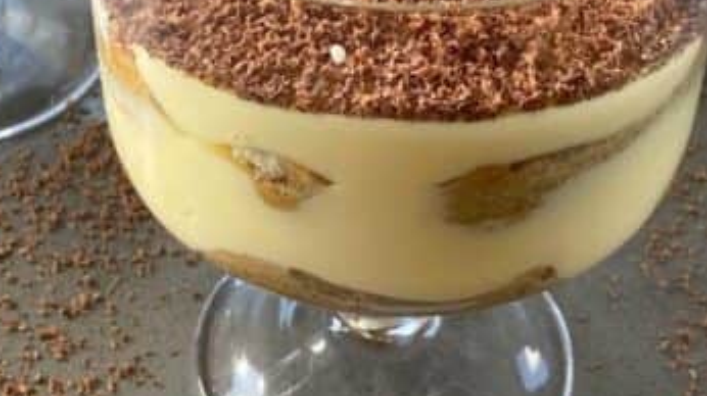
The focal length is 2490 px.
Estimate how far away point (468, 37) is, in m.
0.369
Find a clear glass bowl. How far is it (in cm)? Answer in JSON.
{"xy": [399, 207], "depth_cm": 38.2}
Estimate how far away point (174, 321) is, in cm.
46.7
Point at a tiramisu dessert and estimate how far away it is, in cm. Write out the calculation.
Position in the image: (397, 21)
Opposite edges: (97, 3), (703, 45)
Span in the image = √((703 - 97)² + (45 - 3)²) = 607 px
True span ≈ 9.5 cm
Distance = focal length · true span / span in the image = 2490 · 9.5 / 607 = 39.0 cm
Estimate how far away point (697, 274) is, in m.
0.475
